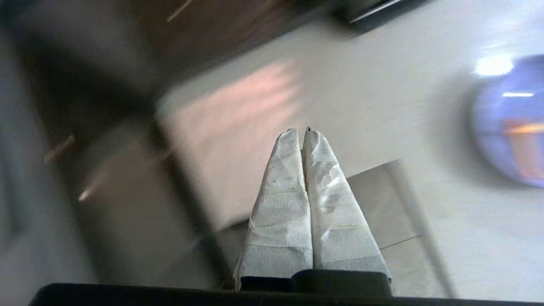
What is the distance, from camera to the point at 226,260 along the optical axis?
0.444m

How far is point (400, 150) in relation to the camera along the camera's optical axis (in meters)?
0.426

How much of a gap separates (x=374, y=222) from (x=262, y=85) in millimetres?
286

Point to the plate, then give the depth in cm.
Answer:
(505,128), 40.2 cm

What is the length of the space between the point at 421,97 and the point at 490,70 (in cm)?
10.7

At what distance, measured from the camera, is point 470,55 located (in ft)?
1.391

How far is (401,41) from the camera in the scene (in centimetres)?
44.6

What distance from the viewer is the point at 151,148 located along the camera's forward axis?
483 millimetres

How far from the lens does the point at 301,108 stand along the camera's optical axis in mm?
454

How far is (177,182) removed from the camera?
1.541 feet

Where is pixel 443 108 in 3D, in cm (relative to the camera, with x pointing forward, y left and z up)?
(42.3, -26.4, 7.2)

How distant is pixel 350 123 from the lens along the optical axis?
0.441 m

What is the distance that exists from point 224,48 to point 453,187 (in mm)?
429

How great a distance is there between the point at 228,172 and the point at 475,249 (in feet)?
1.276

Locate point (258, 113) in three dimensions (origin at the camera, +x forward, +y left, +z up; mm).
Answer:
(464, 25, 69)
